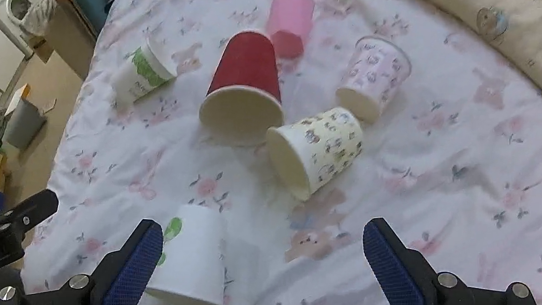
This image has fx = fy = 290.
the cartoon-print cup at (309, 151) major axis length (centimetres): 9
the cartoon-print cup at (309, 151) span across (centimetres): 6
